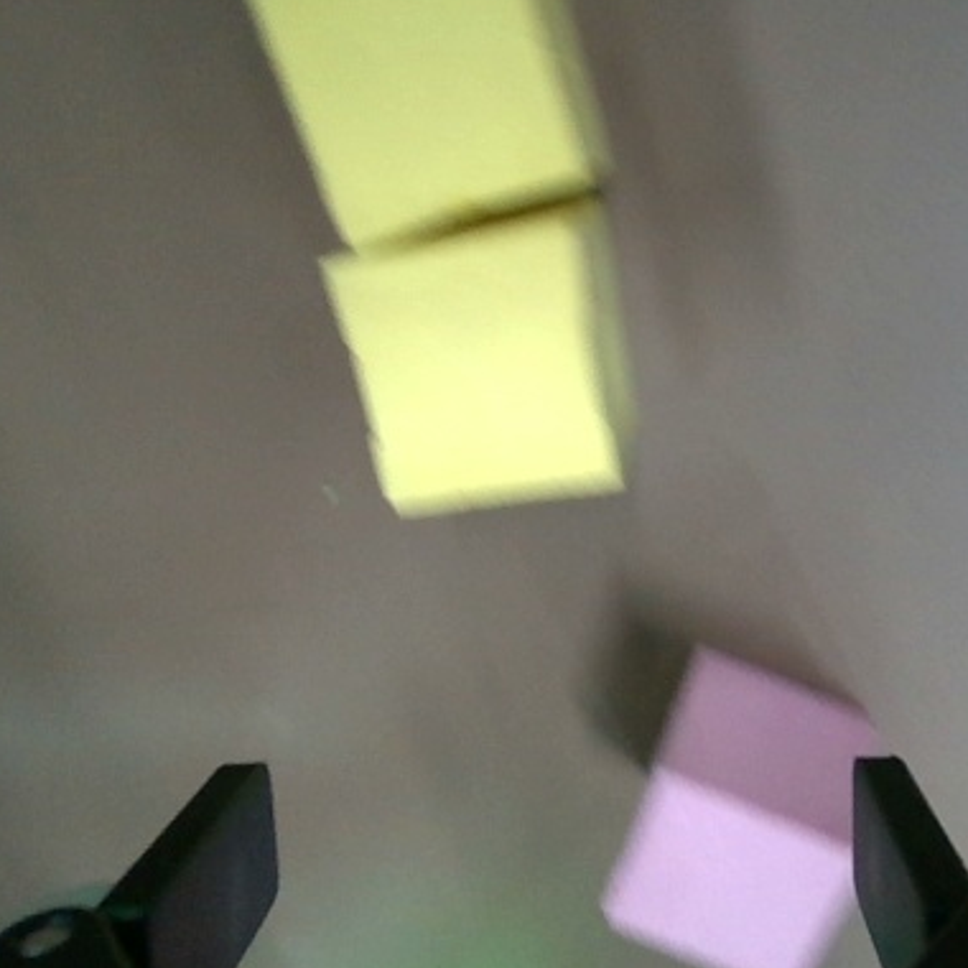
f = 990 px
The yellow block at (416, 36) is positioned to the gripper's left.
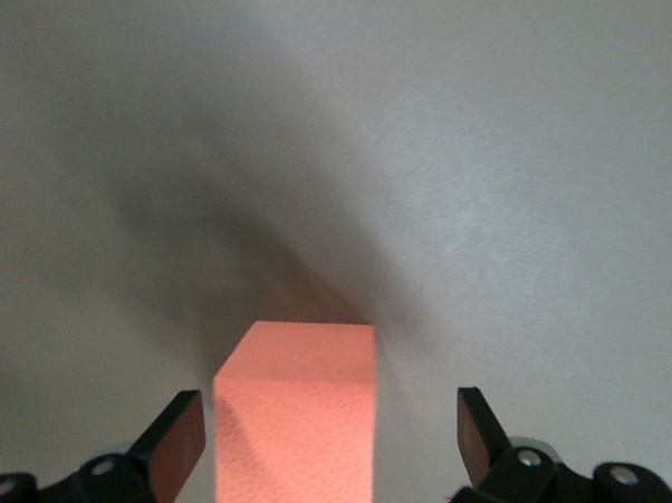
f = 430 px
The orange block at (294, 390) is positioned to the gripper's left.
